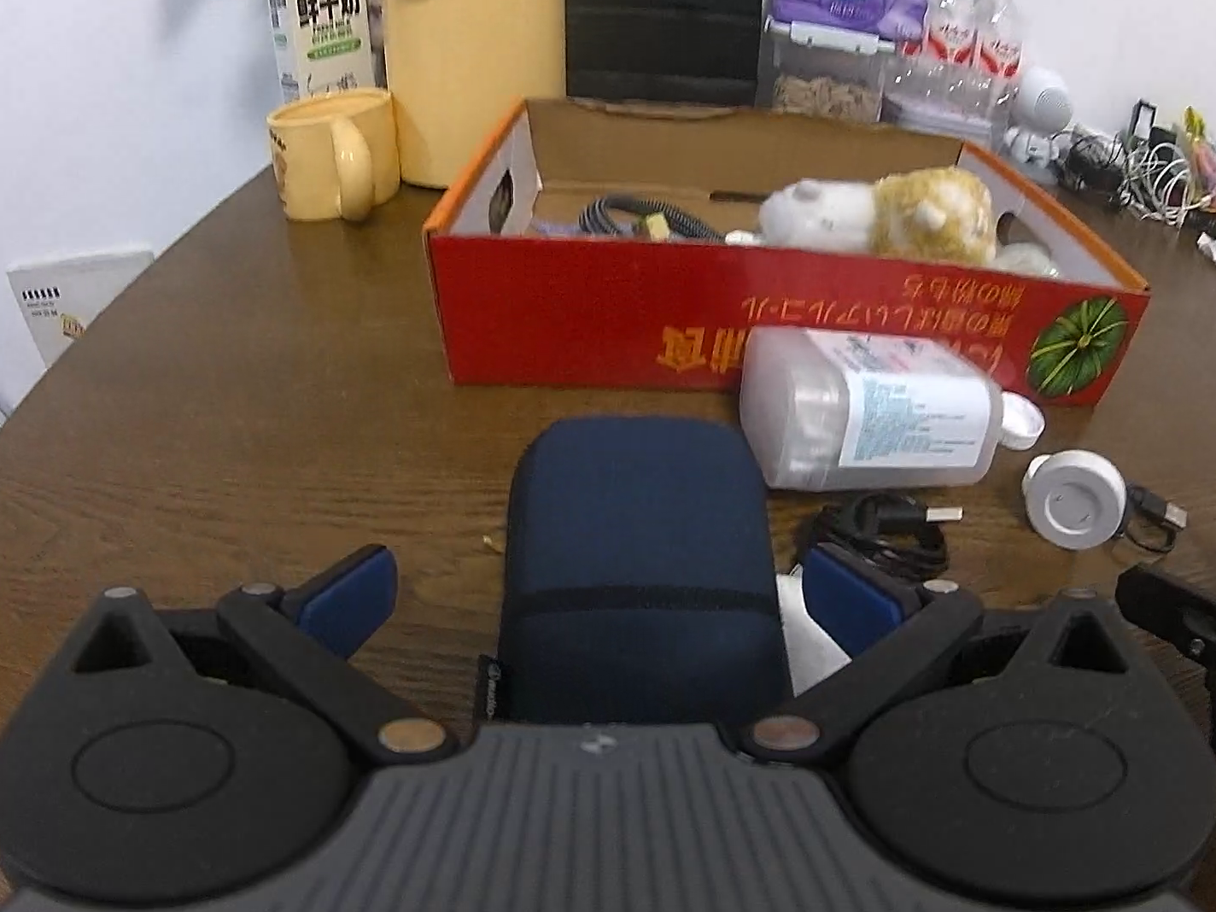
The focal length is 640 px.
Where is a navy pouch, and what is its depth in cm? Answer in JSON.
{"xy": [640, 610], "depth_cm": 13.8}
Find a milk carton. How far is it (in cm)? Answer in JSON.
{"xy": [318, 8], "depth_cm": 42.9}
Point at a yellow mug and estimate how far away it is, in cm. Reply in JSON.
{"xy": [332, 143], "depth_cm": 37.7}
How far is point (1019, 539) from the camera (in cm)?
20.0
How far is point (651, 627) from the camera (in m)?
0.134
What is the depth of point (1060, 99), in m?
0.524
